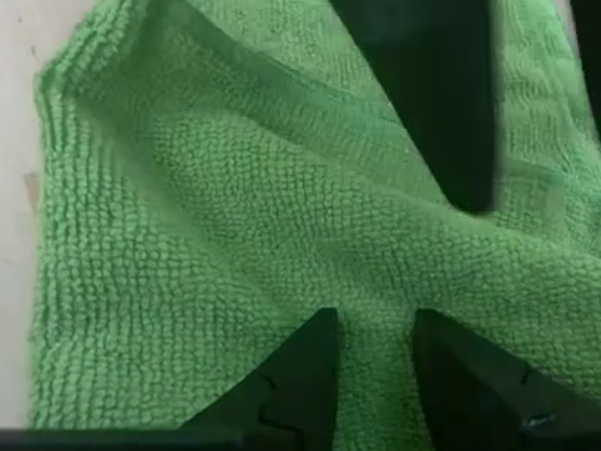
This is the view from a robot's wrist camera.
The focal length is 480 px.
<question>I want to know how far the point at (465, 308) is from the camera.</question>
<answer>around 10.7 cm</answer>
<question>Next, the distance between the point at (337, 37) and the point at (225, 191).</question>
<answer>around 6.6 cm</answer>
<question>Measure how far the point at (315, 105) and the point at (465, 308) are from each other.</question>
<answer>around 7.0 cm</answer>
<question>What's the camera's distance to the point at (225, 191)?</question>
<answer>around 12.1 cm</answer>
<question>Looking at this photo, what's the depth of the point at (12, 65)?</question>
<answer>around 13.9 cm</answer>
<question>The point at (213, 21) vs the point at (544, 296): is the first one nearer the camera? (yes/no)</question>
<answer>no</answer>
